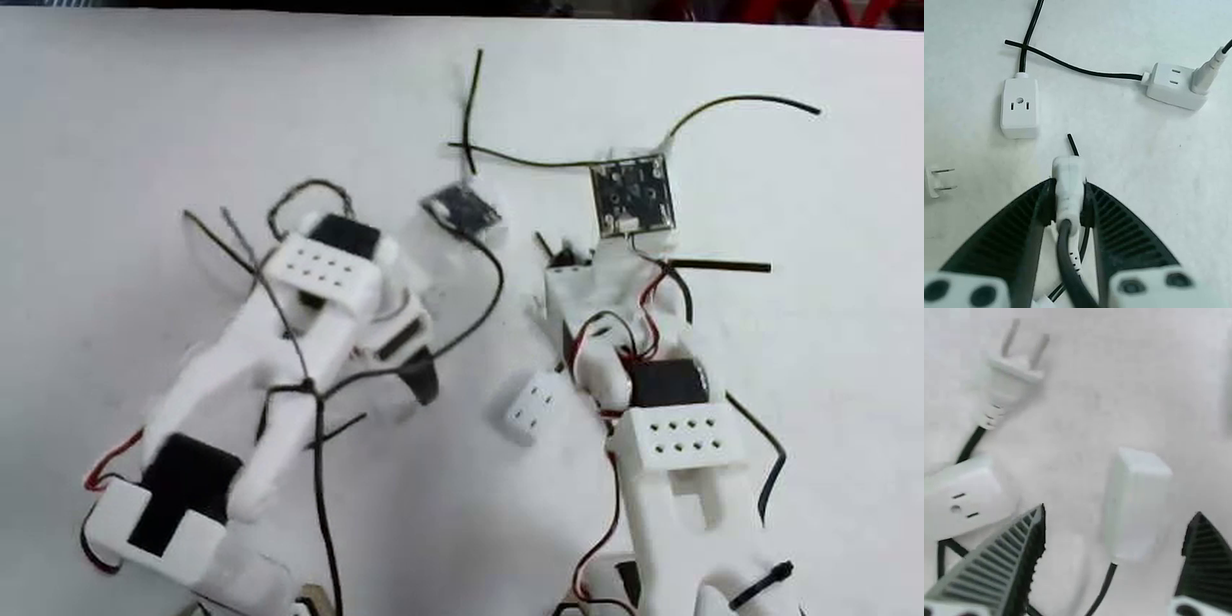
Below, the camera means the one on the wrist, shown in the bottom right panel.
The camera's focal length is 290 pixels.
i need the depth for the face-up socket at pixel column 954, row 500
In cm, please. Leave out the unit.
12.2
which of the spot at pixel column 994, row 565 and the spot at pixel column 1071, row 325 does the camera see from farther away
spot at pixel column 1071, row 325
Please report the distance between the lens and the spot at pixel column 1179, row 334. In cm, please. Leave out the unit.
11.7
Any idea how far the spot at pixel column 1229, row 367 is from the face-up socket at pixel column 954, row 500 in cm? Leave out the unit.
12.8
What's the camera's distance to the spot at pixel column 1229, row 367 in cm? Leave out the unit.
12.5
